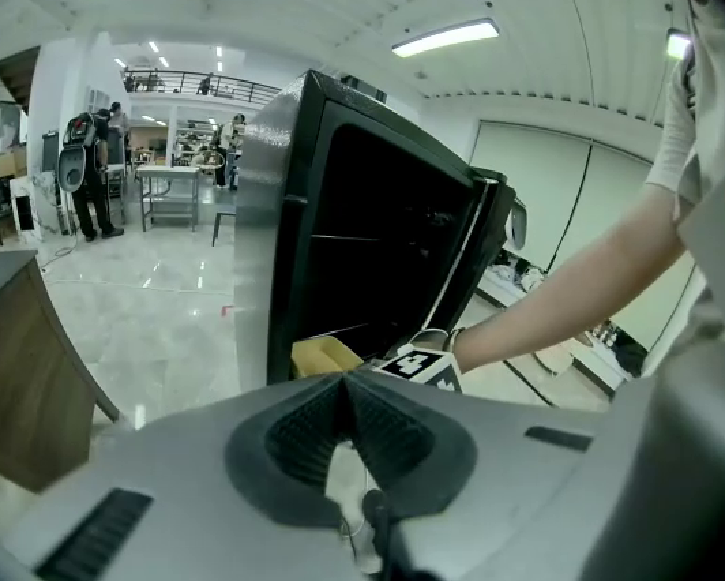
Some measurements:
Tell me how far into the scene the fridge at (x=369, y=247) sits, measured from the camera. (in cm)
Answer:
40.2 centimetres.
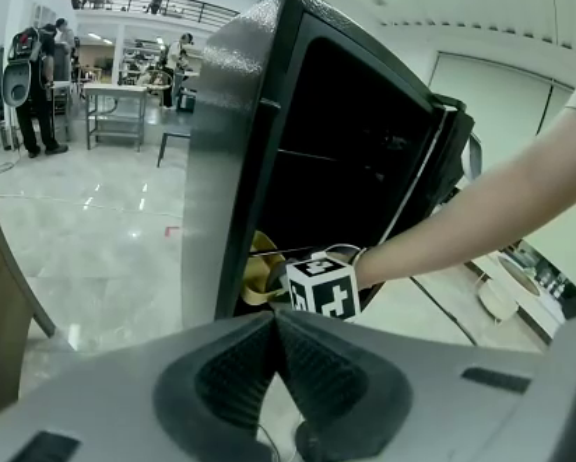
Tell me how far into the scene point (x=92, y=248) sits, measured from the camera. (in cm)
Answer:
98.2 centimetres.
